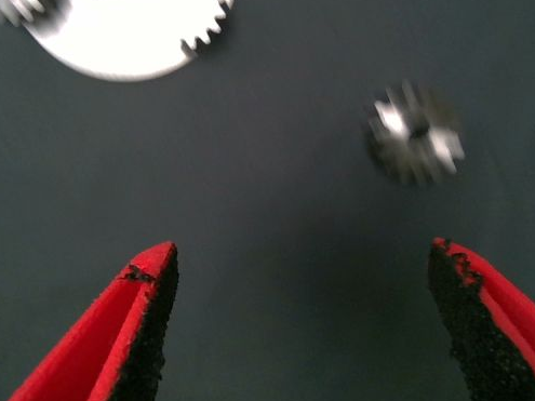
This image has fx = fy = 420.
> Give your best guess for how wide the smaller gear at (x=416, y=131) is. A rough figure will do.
Approx. 48 millimetres.
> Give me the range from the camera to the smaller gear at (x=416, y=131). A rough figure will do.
Approx. 225 millimetres.
